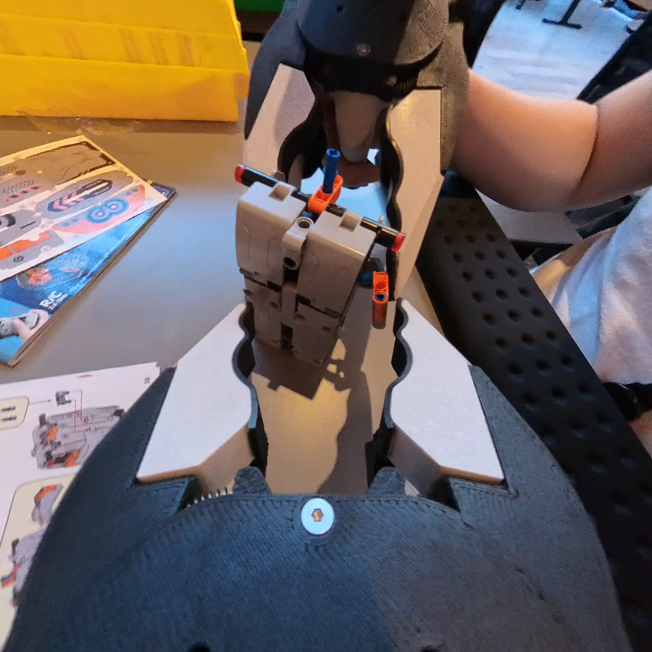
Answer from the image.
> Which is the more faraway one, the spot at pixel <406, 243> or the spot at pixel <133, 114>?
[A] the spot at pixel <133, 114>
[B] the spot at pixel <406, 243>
[A]
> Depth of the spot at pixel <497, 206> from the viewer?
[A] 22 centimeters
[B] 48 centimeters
[B]
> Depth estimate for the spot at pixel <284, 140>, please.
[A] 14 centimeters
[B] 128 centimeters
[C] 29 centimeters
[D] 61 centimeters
[A]
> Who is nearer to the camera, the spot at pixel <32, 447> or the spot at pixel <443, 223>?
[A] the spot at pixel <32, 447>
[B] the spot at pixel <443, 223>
[A]
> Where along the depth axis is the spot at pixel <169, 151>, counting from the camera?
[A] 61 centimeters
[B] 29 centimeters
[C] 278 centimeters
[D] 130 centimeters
[B]
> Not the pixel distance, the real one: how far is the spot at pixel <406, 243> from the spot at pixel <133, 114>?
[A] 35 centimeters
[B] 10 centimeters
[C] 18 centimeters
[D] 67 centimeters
[A]
